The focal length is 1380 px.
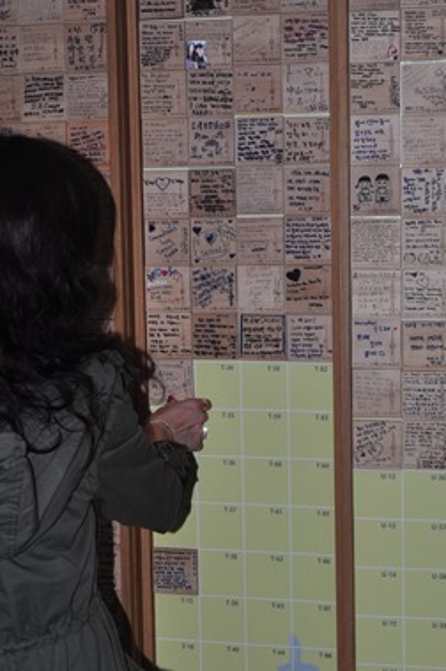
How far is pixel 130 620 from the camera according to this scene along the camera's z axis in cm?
320

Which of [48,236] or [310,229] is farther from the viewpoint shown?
[310,229]

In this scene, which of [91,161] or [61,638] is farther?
[91,161]

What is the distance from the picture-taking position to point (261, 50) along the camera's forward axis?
2.99 metres

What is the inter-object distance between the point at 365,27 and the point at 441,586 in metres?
1.22

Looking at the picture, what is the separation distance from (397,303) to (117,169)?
68 cm

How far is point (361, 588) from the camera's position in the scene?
309cm

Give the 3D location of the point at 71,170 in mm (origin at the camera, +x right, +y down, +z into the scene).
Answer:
(-253, -275, 2300)

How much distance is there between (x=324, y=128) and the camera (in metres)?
2.98

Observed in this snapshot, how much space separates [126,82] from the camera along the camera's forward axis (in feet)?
10.2

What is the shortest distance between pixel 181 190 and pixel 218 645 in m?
1.05

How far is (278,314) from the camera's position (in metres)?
3.07

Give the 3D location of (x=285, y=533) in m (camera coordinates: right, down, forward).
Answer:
(0.14, 0.45, 3.12)

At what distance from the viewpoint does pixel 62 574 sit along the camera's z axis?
2.26m

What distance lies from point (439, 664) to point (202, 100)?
1.35 metres

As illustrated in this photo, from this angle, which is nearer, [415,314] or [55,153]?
[55,153]

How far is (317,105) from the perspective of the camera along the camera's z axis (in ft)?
9.77

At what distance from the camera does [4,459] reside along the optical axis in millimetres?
2104

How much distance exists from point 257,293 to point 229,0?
0.64m

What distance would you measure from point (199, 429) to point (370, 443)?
0.38m

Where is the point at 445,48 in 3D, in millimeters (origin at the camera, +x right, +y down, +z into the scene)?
(464, -599, 2889)
